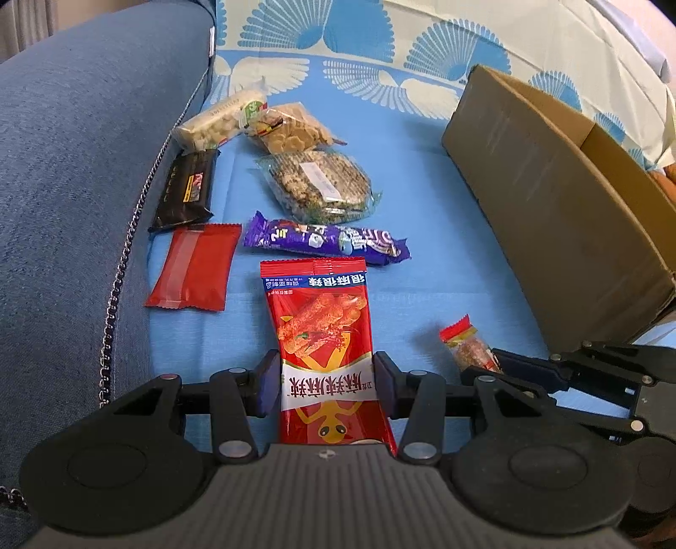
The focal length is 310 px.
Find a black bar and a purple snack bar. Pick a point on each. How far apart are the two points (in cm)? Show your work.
Black bar: pixel (186, 190), depth ~ 23.9 cm
Purple snack bar: pixel (327, 240), depth ~ 21.5 cm
Difference across the image ~ 13.1 cm
Depth difference = 23.9 - 21.5 = 2.4 cm
Straight-line distance = sqrt(difference across the image**2 + depth difference**2) = sqrt(13.1**2 + 2.4**2) = 13.3 cm
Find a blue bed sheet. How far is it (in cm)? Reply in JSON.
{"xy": [443, 236], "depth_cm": 27.5}
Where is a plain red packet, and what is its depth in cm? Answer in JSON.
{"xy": [192, 270], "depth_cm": 19.4}
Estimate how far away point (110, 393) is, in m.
0.114
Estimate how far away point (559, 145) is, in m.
0.190
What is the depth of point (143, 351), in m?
0.157
